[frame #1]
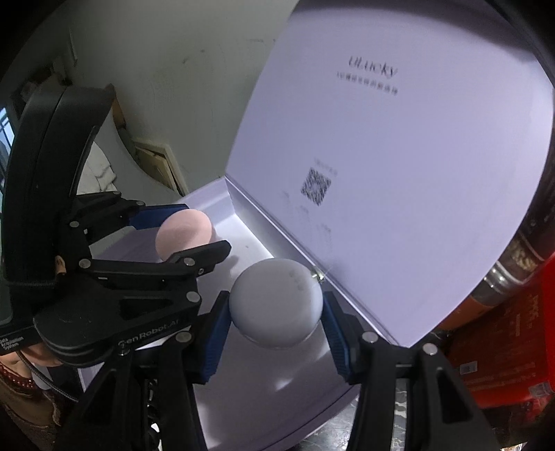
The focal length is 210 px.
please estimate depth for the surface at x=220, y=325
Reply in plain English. Seen from the camera, the surface at x=220, y=325 lies at a depth of 9.2 cm.
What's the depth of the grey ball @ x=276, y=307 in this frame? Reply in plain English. In camera coordinates, the grey ball @ x=276, y=307 has a depth of 9.8 cm.
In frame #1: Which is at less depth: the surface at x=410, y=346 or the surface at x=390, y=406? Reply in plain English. Of the surface at x=410, y=346 and the surface at x=390, y=406, the camera is closer to the surface at x=390, y=406.
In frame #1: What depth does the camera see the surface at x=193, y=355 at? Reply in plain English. The distance between the lens and the surface at x=193, y=355 is 6.9 cm.
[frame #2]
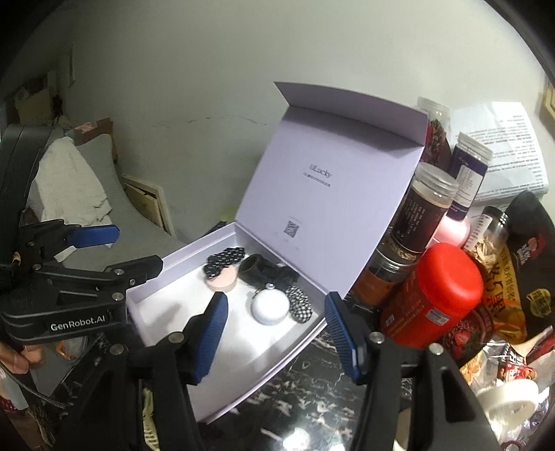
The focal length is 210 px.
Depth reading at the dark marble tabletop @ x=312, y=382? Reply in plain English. The camera's distance to the dark marble tabletop @ x=312, y=382 comes out to 23.2 cm.
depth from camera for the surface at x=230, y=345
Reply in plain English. From where the picture was taken, the surface at x=230, y=345 is about 26.4 cm away.
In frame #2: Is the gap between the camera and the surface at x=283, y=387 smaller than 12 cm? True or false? false
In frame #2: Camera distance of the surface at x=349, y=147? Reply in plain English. The photo places the surface at x=349, y=147 at a depth of 25.0 cm.
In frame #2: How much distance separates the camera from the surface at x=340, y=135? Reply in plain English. The surface at x=340, y=135 appears at a camera distance of 25.7 cm.
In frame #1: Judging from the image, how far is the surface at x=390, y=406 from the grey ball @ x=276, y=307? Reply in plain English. The distance from the surface at x=390, y=406 to the grey ball @ x=276, y=307 is 6.8 cm.
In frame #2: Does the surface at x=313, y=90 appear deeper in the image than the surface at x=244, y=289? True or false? false
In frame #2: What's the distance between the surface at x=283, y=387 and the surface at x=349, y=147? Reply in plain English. Measured point to point, the surface at x=283, y=387 and the surface at x=349, y=147 are 32.2 cm apart.
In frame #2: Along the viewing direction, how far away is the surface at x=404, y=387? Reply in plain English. The photo places the surface at x=404, y=387 at a depth of 21.1 cm.
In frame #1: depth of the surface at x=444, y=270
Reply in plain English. The surface at x=444, y=270 is at a depth of 8.2 cm.
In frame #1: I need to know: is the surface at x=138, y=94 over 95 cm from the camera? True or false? false
